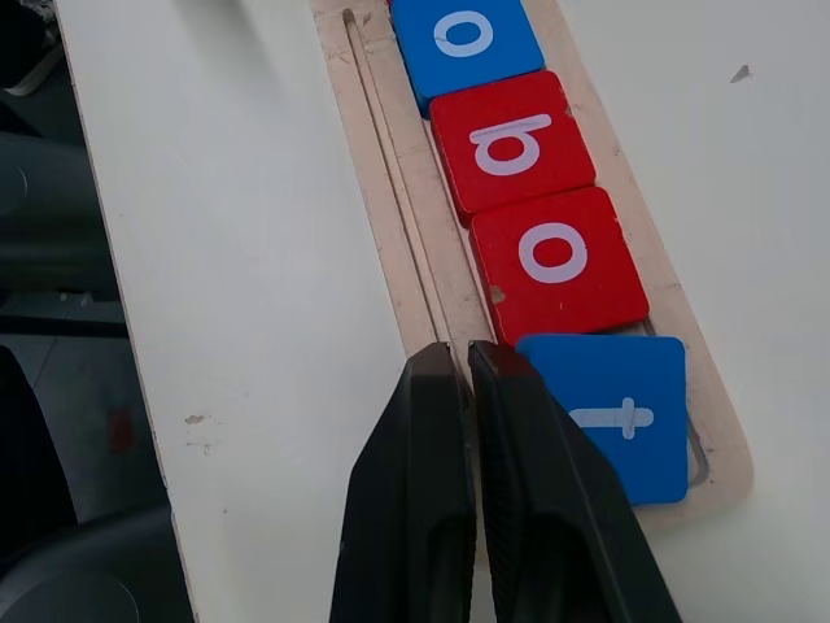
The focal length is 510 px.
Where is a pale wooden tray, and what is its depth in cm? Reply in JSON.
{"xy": [436, 292], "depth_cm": 11.8}
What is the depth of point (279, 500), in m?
0.122
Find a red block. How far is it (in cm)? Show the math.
Pixel: (558, 271)
Opposite edges: (485, 287), (627, 248)
Apparent span = sqrt((627 - 485)^2 + (287 - 248)^2) = 147 px
Actual span: about 3.2 cm
Distance from the camera = focal length * actual span / apparent span = 510 * 3.2 / 147 = 11.1 cm
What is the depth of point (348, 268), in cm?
13.2
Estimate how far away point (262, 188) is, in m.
0.142
